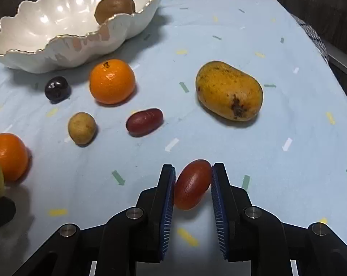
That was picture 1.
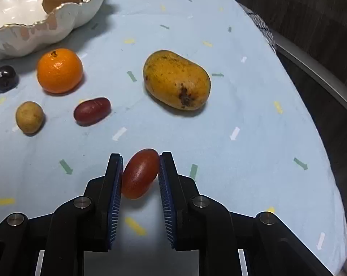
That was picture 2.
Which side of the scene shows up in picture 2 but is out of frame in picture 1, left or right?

right

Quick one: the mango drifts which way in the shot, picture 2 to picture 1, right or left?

right

